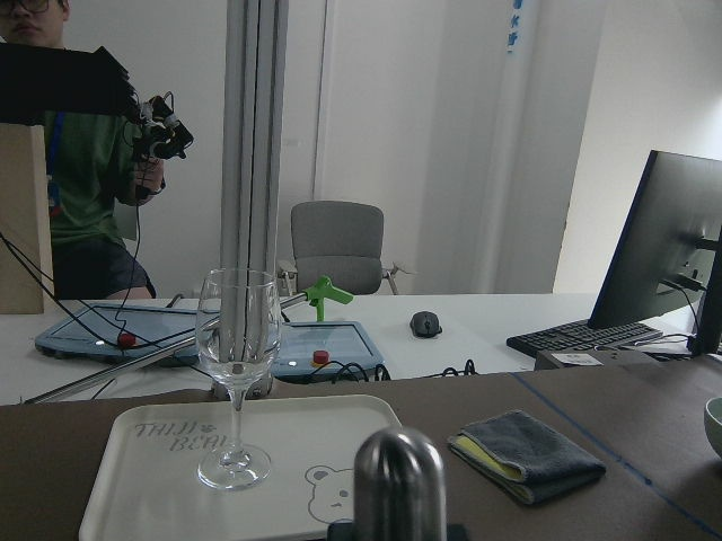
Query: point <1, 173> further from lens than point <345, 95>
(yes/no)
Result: No.
